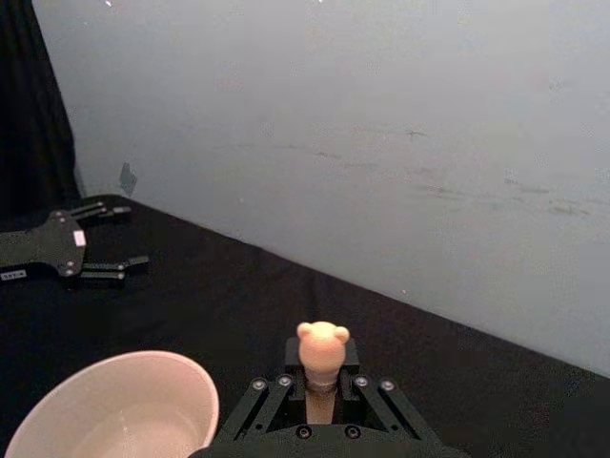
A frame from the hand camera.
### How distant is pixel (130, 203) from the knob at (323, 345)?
755 millimeters.

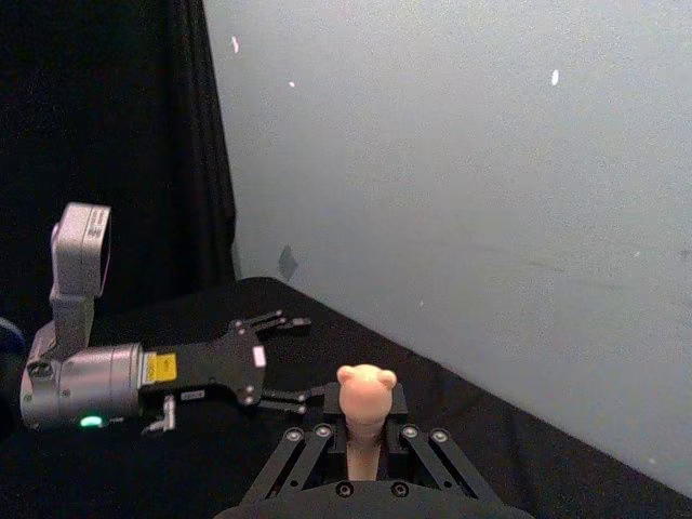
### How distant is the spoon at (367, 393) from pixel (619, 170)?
352 millimeters.

